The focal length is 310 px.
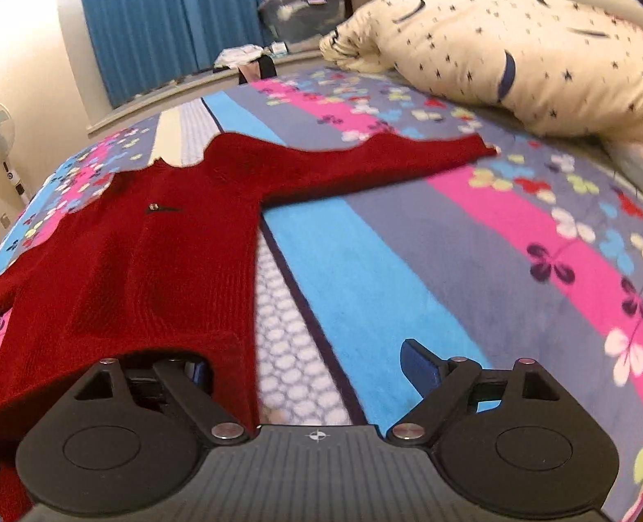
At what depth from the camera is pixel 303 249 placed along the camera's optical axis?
0.321 m

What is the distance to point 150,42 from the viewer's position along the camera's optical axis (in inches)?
65.23

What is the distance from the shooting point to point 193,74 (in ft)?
6.430

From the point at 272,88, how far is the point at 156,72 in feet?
5.112

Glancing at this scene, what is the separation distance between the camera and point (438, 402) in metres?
0.067

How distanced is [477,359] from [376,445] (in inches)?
7.52

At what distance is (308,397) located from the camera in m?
0.200

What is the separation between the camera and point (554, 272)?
0.835ft

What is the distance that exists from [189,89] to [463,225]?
192.3 centimetres

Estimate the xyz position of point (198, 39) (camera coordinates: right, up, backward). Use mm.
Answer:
(-945, 1734, -1799)

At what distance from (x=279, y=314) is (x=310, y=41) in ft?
6.963

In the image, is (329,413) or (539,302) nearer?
(329,413)

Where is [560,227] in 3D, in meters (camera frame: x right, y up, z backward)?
(0.306, 0.046, -0.305)

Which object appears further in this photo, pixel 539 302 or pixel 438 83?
pixel 438 83

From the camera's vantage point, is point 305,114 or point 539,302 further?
point 305,114

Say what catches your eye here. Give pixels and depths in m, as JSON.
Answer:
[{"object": "blanket", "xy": [445, 249], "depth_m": 0.299}, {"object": "pillow", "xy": [506, 57], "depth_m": 0.452}, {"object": "blue curtain", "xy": [165, 40], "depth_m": 1.702}]

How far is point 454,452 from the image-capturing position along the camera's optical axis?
0.155 ft

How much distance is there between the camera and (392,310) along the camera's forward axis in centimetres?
25.0
